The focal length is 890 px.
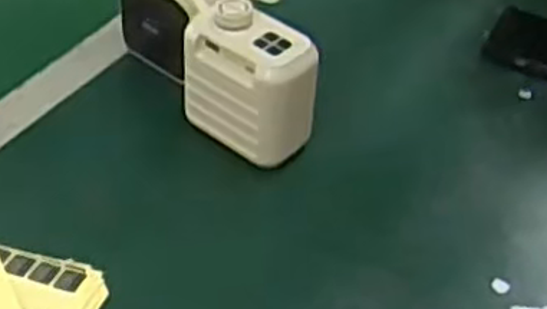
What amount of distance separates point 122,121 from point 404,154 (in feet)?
0.685

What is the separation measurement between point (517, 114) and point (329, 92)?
0.474 feet

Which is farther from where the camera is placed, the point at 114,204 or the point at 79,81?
the point at 79,81

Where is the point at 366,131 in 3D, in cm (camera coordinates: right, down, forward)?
(6.9, -1.7, 65.9)

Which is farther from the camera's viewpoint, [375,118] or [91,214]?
[375,118]

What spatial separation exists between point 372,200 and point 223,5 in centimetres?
16.8

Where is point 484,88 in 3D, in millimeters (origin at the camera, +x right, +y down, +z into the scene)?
(167, -52, 703)

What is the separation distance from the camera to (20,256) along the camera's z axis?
549mm

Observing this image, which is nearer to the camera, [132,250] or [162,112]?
[132,250]

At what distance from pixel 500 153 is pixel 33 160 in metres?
0.337

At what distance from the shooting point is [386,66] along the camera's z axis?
0.714m

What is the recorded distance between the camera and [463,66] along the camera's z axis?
0.722 metres

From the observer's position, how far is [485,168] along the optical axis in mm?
640

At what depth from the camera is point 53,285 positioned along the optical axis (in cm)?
53.3

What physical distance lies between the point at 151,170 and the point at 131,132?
0.127ft

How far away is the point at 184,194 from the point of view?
2.025 ft

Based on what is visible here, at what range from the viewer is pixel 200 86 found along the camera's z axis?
2.009ft

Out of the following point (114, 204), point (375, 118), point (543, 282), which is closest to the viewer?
point (543, 282)

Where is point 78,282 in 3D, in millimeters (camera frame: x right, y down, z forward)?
(-117, 77, 537)

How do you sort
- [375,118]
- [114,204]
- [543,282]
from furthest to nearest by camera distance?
[375,118], [114,204], [543,282]

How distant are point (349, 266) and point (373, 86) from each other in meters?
0.179

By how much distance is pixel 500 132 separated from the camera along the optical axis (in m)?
0.669

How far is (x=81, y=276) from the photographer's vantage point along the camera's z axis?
1.775 ft
